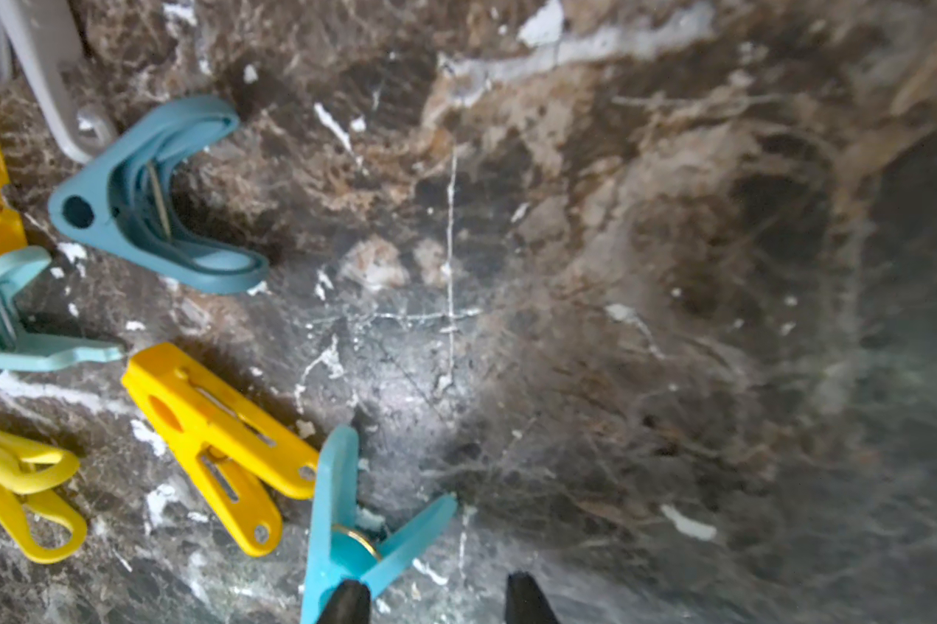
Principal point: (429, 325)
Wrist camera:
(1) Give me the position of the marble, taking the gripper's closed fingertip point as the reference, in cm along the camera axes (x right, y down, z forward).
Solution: (4.4, -5.7, -1.4)
